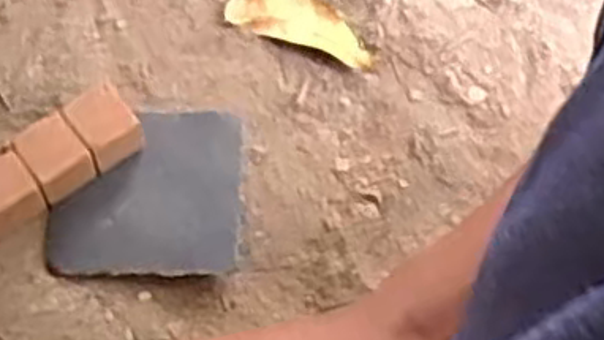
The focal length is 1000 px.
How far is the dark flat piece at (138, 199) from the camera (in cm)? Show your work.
Opposite edges: (50, 210), (242, 208)
True size ~ 11.8 cm
Size in pixels = sqrt((242 - 50)**2 + (210 - 208)**2) = 192 px
Distance = focal length * true size / size in pixels = 1000 * 11.8 / 192 = 61.5 cm
